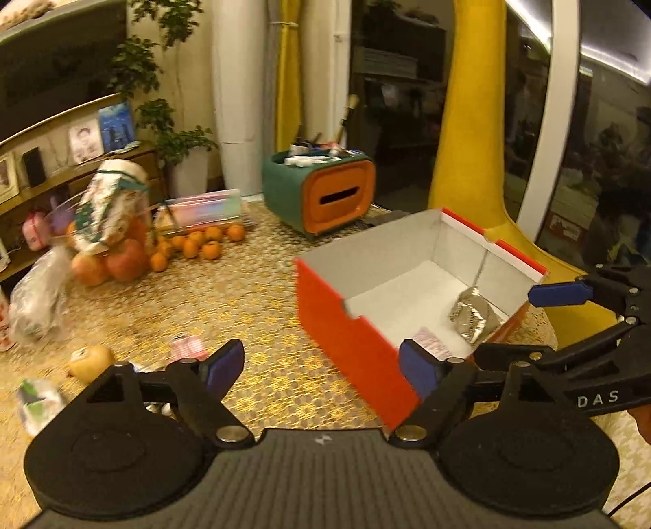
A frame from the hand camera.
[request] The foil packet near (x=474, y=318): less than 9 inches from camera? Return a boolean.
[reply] False
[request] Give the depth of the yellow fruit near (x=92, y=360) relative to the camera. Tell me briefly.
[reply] The yellow fruit near (x=92, y=360) appears at a camera distance of 11.2 inches.
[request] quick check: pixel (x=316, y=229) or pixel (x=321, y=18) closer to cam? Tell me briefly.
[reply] Of the two, pixel (x=316, y=229) and pixel (x=321, y=18), the one nearest the camera is pixel (x=316, y=229).
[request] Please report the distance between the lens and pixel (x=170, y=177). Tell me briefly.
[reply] From the viewpoint of this photo, pixel (x=170, y=177) is 57.7 inches away.
